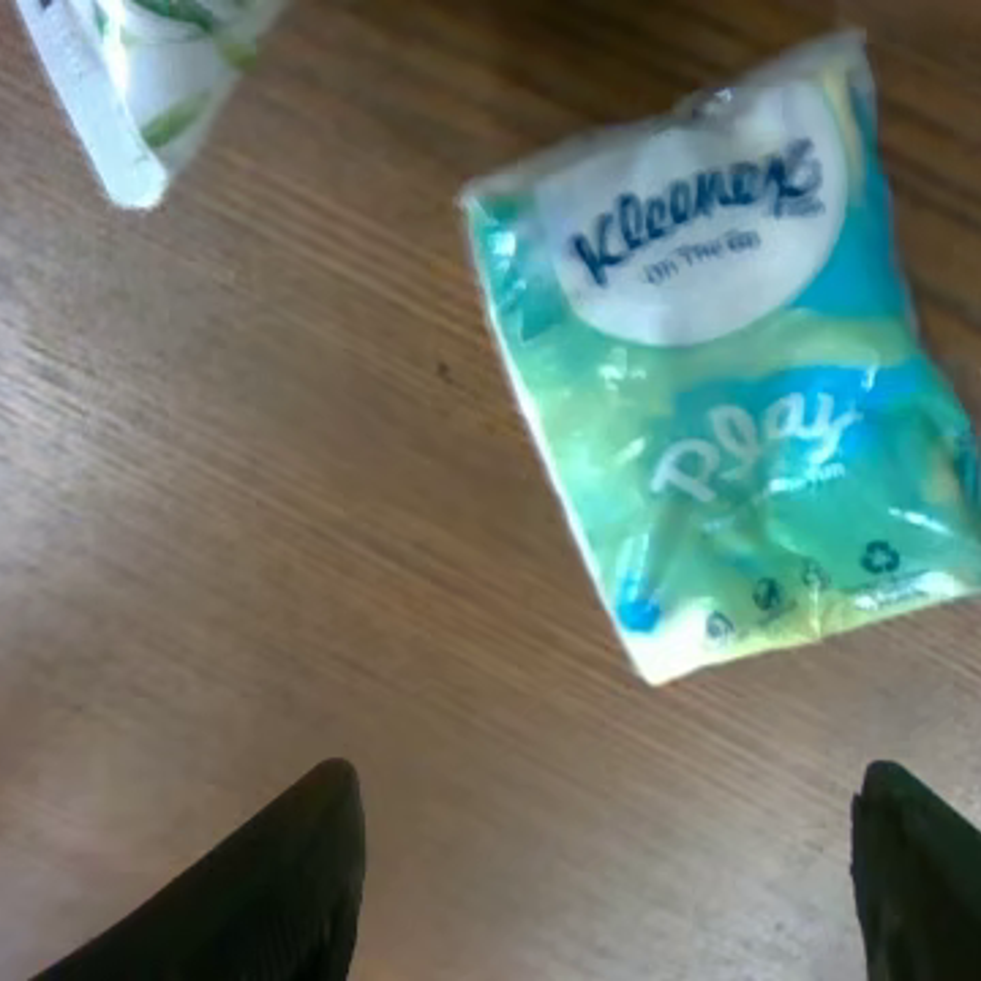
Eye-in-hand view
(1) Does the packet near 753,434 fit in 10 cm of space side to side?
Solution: Yes
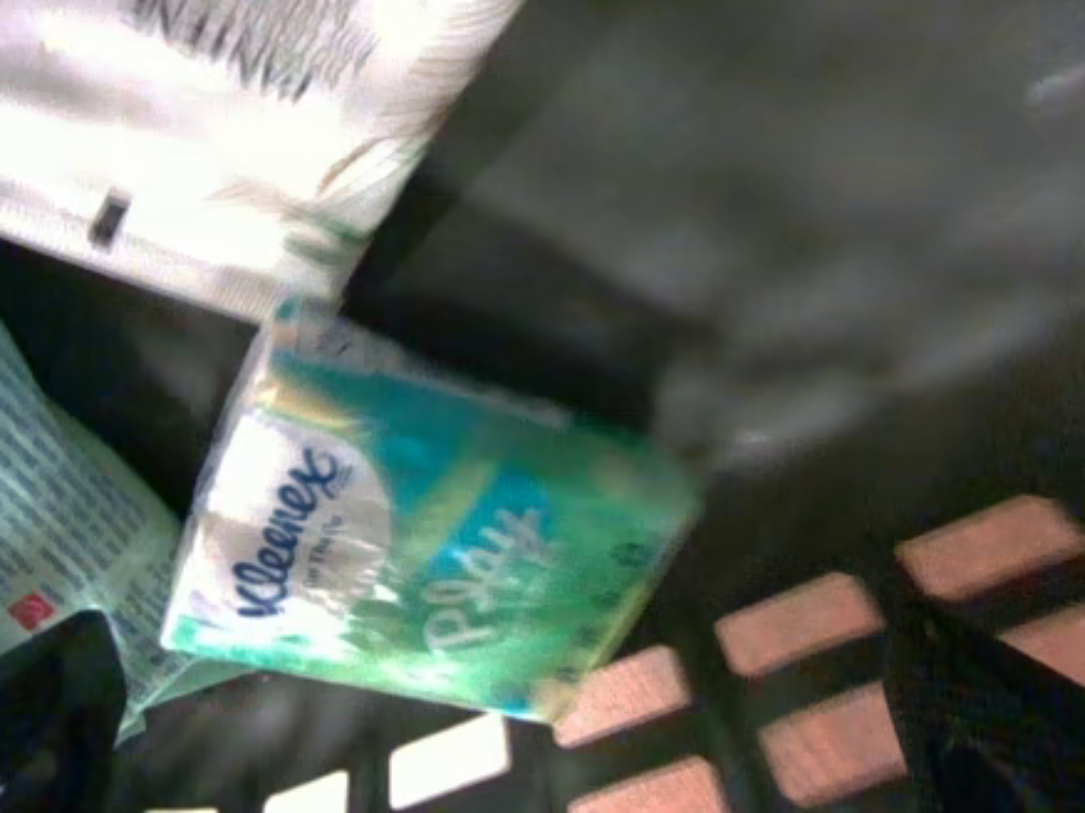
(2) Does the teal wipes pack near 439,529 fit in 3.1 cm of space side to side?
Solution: No
